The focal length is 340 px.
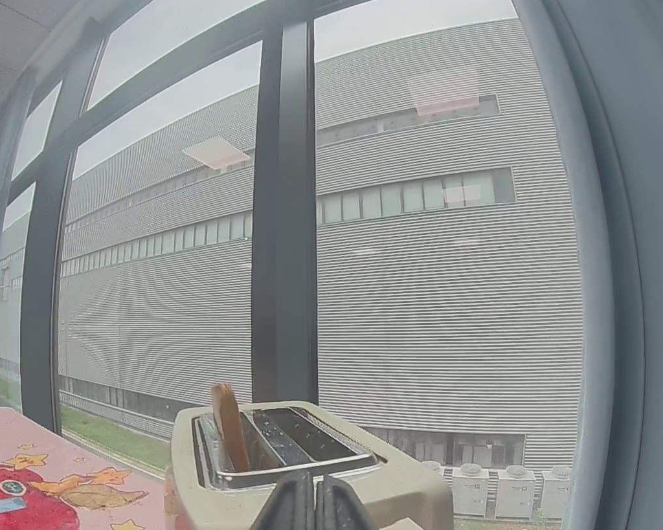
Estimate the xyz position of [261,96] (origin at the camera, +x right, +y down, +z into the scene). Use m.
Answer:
(-0.166, -0.415, 0.780)

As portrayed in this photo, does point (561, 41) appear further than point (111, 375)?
No

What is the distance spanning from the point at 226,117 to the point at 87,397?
47.78 inches

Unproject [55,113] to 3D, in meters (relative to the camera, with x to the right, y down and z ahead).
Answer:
(-1.498, -0.884, 1.457)

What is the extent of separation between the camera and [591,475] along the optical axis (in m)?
0.298

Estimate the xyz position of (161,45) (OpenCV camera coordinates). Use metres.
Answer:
(-0.759, -1.029, 1.309)

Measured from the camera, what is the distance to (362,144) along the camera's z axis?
2.413 feet

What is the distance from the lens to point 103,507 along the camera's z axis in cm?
29.7

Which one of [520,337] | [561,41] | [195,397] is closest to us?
[561,41]

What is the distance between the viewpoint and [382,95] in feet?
2.518

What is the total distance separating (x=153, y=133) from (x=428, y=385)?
1278mm

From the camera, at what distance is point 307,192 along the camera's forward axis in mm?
781

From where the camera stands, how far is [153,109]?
121.0 centimetres

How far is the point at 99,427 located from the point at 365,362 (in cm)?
116.7

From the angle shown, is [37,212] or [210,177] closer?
[210,177]

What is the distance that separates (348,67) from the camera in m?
0.826

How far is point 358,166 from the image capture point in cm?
72.3

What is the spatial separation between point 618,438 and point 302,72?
3.227 ft

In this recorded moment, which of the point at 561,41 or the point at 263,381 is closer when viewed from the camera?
the point at 561,41

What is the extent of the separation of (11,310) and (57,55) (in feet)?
6.009

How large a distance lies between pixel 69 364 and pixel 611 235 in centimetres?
180.8

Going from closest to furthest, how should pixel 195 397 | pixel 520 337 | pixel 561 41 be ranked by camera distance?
pixel 561 41
pixel 520 337
pixel 195 397

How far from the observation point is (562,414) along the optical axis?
1.500ft
